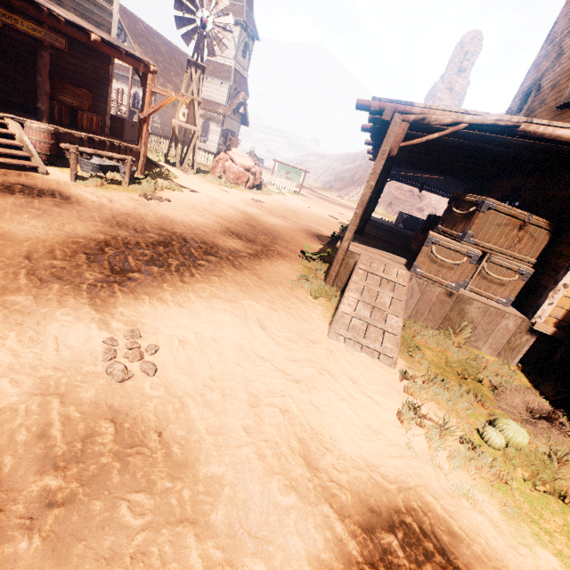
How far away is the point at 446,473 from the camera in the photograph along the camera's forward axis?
2.76m

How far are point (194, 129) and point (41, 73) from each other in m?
8.31

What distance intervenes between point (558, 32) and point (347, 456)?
1619 centimetres

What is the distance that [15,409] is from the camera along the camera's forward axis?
6.72 feet

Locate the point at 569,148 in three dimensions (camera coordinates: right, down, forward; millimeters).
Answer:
(5363, -2576, 5371)

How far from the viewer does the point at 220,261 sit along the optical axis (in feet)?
19.2

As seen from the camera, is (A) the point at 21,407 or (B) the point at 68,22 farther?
(B) the point at 68,22

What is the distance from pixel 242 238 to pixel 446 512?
6856 millimetres

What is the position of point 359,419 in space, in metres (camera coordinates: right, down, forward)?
(0.79, 1.43, 3.04)

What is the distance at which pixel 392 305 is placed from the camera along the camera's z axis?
203 inches

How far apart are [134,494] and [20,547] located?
531mm

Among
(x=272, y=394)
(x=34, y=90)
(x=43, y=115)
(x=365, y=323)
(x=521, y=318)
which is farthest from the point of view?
(x=34, y=90)

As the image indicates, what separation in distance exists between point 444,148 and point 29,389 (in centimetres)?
908

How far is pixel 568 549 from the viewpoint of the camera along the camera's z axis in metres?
2.42

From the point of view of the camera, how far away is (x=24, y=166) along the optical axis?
703 centimetres

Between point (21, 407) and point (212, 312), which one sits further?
point (212, 312)

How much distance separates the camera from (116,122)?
12.2 metres

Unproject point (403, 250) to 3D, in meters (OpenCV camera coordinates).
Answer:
(3.53, -1.02, 8.47)

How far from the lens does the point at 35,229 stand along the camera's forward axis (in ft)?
15.0

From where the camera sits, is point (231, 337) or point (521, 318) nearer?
point (231, 337)

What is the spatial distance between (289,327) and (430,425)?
2.13m

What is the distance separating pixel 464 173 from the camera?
10680mm

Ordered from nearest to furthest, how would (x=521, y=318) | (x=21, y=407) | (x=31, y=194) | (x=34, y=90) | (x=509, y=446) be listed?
(x=21, y=407) < (x=509, y=446) < (x=521, y=318) < (x=31, y=194) < (x=34, y=90)
